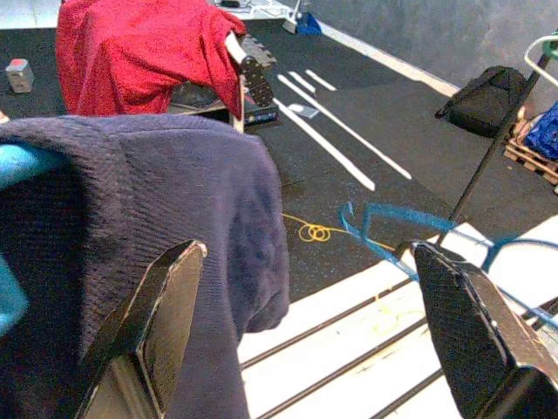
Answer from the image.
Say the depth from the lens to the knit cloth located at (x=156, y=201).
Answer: 10.6 centimeters.
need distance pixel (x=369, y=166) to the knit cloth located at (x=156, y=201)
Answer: 137.4 centimeters.
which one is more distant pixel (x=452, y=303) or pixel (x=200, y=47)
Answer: Pixel (x=200, y=47).
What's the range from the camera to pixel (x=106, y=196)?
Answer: 9.1 centimeters.
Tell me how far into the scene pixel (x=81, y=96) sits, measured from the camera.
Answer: 101.3 centimeters.
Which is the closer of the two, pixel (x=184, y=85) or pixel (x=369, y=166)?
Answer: Pixel (x=184, y=85).
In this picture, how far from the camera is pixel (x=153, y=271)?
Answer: 8.5 centimeters.
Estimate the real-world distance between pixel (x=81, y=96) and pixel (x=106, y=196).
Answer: 110.9 centimeters.
